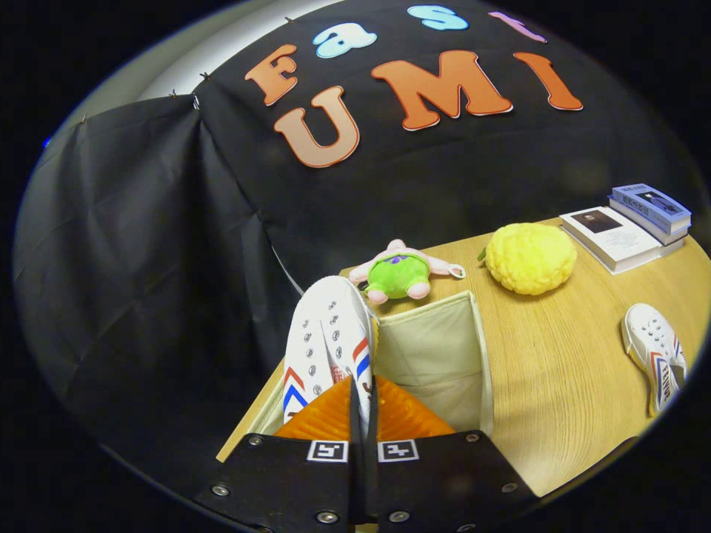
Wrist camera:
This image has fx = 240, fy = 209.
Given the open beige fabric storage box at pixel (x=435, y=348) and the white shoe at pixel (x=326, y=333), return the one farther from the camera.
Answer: The open beige fabric storage box
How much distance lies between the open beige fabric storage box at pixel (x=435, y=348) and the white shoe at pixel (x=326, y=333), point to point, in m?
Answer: 0.151 meters
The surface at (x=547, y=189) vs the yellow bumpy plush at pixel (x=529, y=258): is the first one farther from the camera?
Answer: Yes
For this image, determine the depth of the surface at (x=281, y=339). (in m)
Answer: 1.021 meters
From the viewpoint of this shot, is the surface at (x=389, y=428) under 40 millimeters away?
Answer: No
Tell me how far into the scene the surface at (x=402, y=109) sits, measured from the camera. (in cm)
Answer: 58.3 centimeters
